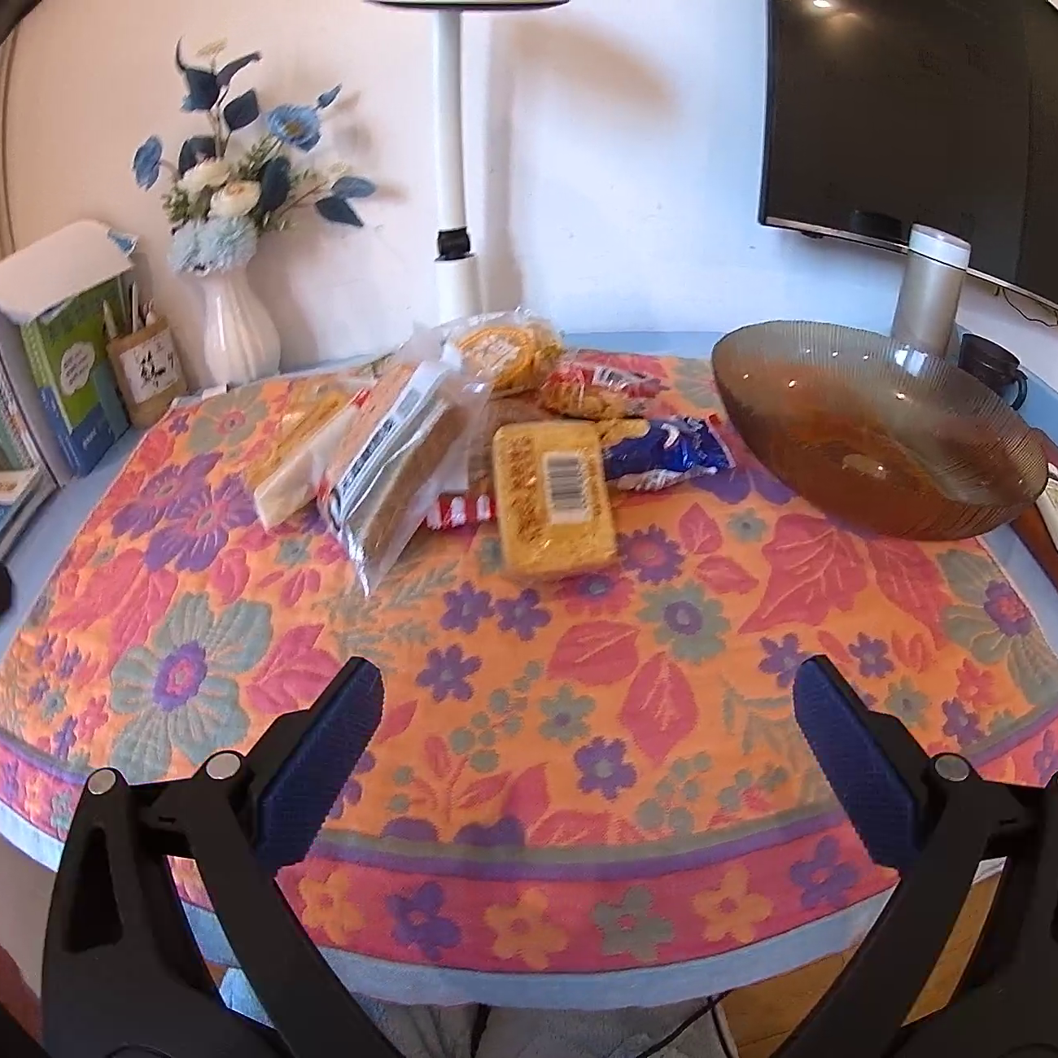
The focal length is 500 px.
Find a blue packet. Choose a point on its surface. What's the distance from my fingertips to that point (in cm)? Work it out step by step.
Where the fingertips would meet: at (588, 661), depth ≈ 12.9 cm
Blue packet: at (647, 453), depth ≈ 30.1 cm
Ahead = object depth - fingertip depth = 30.1 - 12.9 = 17.2 cm
Right of the fingertips ≈ 3.7 cm
Down from the fingertips ≈ -7.8 cm
Distance = √(ahead² + right² + down²) = √(17.2² + 3.7² + (-7.8)²) = 19.2 cm
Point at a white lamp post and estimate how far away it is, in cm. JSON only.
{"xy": [457, 262], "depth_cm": 42.0}
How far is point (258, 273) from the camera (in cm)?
44.2
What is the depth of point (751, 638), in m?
0.230
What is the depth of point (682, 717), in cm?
19.8
